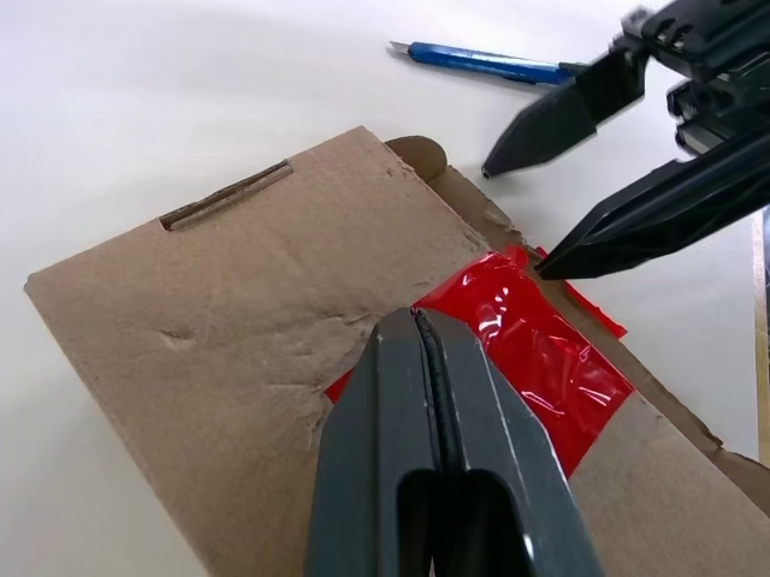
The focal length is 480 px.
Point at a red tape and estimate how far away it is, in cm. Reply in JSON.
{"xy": [531, 349], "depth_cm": 10.7}
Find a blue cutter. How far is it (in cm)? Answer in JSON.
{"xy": [481, 60], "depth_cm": 22.2}
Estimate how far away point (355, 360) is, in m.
0.10
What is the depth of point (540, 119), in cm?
17.9
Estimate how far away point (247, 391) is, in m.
0.09
